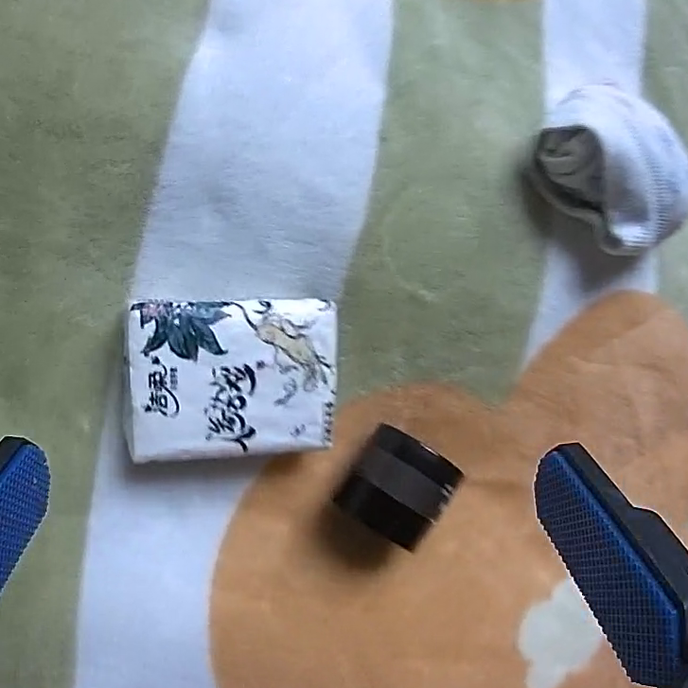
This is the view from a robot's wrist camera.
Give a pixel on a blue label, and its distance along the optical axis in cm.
Not in view.

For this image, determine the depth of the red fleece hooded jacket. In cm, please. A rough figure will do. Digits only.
Not in frame.

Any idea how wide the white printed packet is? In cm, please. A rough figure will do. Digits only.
6

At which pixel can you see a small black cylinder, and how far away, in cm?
x=396, y=485, 17 cm

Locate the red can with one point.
No red can in this image.

